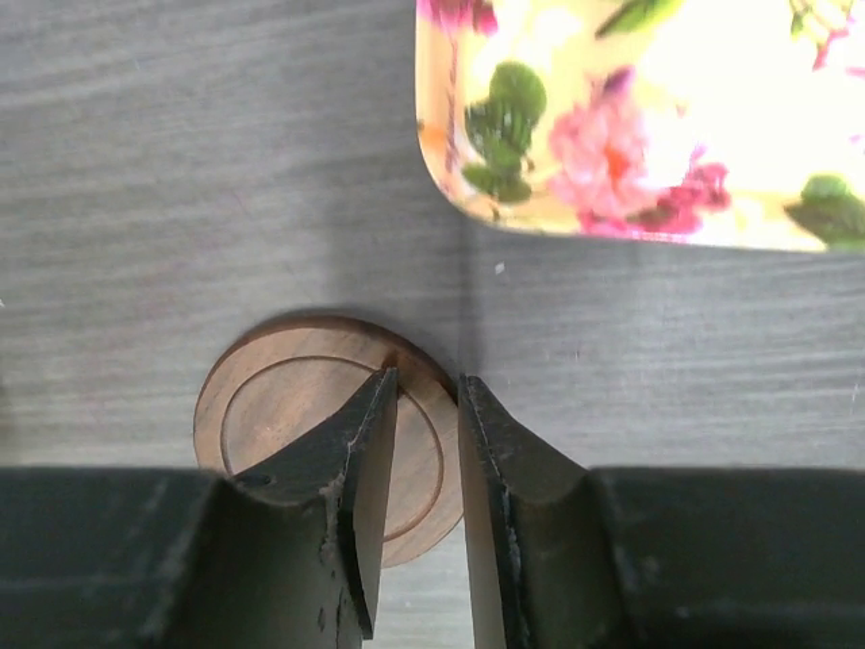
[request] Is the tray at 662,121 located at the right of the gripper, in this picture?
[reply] yes
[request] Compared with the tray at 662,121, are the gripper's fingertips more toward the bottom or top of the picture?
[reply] bottom
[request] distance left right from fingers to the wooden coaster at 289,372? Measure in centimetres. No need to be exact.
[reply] left by 4 centimeters
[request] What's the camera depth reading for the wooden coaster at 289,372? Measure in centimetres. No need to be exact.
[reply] 15 centimeters
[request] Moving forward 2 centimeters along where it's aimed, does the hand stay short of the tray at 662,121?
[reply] yes
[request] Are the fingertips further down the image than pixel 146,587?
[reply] no
